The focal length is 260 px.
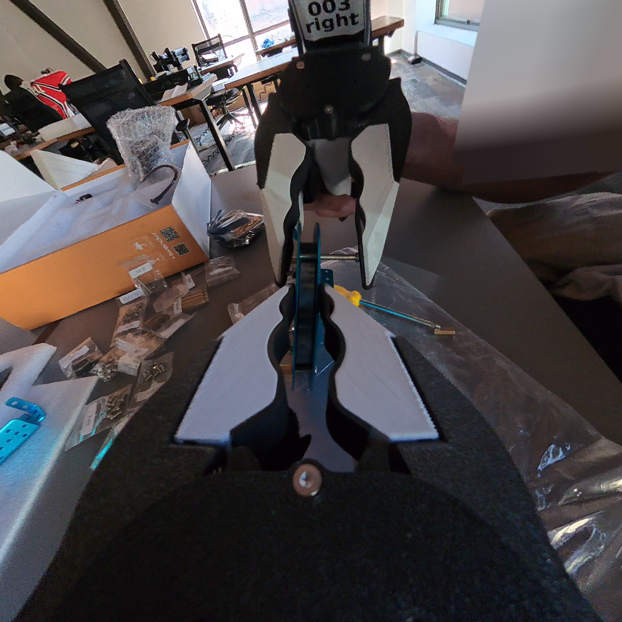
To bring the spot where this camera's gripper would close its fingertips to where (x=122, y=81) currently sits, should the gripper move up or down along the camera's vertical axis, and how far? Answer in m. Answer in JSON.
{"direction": "up", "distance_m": 1.358}

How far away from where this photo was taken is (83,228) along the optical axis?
1.318 feet

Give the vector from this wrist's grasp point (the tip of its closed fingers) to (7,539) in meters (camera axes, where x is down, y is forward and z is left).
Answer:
(0.186, 0.044, 0.228)

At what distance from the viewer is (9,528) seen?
20.1 cm

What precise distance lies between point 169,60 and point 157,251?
13.878 feet

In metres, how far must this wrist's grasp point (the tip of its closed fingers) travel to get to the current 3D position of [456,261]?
0.191

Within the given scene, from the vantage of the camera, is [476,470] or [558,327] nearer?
[476,470]

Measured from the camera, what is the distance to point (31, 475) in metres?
0.224

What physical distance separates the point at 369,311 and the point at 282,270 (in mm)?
119

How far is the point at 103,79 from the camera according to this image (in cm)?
153.7

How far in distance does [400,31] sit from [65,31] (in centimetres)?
565.8

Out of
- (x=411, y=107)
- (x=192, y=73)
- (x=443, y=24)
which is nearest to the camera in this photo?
(x=192, y=73)

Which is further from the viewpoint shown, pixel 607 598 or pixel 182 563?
pixel 607 598

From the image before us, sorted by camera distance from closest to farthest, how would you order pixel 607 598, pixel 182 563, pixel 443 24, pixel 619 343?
pixel 182 563
pixel 607 598
pixel 619 343
pixel 443 24

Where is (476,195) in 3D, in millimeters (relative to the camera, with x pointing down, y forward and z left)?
(-148, 333, -211)

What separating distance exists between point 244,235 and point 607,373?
1.247 feet

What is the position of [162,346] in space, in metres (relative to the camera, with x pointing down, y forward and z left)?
(0.040, 0.292, 0.166)

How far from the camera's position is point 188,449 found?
6.0cm

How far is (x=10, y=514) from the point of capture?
0.207m

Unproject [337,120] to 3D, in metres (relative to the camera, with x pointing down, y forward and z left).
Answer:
(-0.126, 0.172, -0.017)

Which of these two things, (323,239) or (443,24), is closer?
(323,239)

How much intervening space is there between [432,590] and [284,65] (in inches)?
93.86

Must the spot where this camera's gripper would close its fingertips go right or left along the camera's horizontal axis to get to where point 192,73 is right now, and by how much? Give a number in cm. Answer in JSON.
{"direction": "left", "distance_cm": 97.0}

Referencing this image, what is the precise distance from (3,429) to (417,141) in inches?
19.26

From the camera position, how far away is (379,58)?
16.7 centimetres

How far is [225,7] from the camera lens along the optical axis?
424.7 centimetres

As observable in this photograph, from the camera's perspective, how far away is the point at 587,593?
0.395 feet
